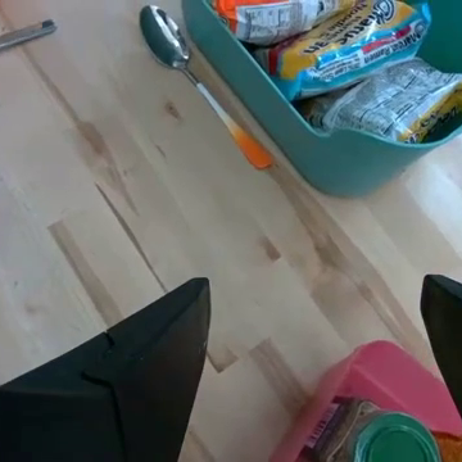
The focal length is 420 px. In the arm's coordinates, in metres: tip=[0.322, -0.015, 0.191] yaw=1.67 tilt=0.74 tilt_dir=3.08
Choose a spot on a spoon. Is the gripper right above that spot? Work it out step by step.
Spoon: pixel (199, 84)
Going straight down, the gripper lands at: (258, 357)
Offset right in the image: about -0.059 m
Offset up in the image: about 0.225 m
Image right, in the arm's axes = (cos(yaw), sin(yaw)) = (cos(1.67), sin(1.67)) = (-0.099, 0.995)
Image up, in the arm's axes = (-sin(yaw), cos(yaw)) = (-0.995, -0.099)
Move = offset right * image right + offset up * image up = -0.059 * (-0.099, 0.995) + 0.225 * (-0.995, -0.099) = (-0.218, -0.081) m
Target = tip + move = (0.322, -0.015) + (-0.218, -0.081) = (0.104, -0.096) m
Distance to move = sqrt((-0.218)^2 + (-0.081)^2) = 0.233 m
Lined up (within 0.02 m)? 0.233 >= 0.02, so no
